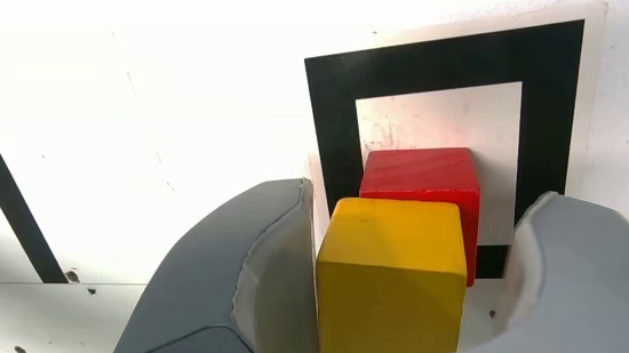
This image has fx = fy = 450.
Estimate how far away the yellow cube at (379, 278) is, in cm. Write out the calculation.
True span ≈ 4.0 cm
Edge pixels: (317, 278), (465, 280)
Span in the image = √((465 - 317)² + (280 - 278)²) = 148 px
Distance from the camera = focal length × true span / span in the image = 450 × 4.0 / 148 = 12.2 cm
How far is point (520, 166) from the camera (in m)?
0.176
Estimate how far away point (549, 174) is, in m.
0.175
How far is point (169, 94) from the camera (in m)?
0.194
